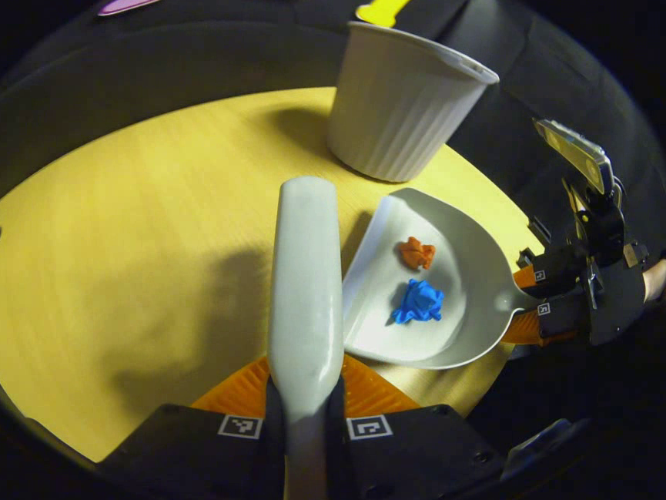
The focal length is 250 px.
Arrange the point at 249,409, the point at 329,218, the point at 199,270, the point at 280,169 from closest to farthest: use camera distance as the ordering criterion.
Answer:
the point at 249,409 → the point at 329,218 → the point at 199,270 → the point at 280,169

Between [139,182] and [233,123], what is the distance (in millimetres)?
189

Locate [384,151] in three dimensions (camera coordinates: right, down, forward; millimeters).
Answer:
(68, -139, 283)

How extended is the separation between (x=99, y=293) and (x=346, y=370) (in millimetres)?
245

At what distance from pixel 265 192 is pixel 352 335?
205 millimetres

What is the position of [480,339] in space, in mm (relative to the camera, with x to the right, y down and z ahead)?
(162, 107, 214)

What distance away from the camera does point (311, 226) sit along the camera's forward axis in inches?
5.31

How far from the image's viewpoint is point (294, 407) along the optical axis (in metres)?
0.091

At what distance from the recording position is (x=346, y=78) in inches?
8.81

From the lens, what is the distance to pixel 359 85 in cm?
21.7

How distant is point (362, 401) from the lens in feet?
0.298

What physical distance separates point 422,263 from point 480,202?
25.5 cm

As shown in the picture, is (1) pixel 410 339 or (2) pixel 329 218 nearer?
(2) pixel 329 218

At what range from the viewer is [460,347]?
225mm

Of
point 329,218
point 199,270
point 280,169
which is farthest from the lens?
point 280,169

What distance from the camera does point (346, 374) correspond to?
115 mm

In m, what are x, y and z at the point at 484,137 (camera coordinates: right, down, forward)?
(0.444, -0.352, 0.534)

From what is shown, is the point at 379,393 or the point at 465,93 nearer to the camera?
the point at 379,393

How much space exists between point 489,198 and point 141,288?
0.581 metres

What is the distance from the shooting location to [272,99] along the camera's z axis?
1.287ft

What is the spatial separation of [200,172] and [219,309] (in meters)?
0.196

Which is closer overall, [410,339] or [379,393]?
[379,393]

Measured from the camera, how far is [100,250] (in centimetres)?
17.7
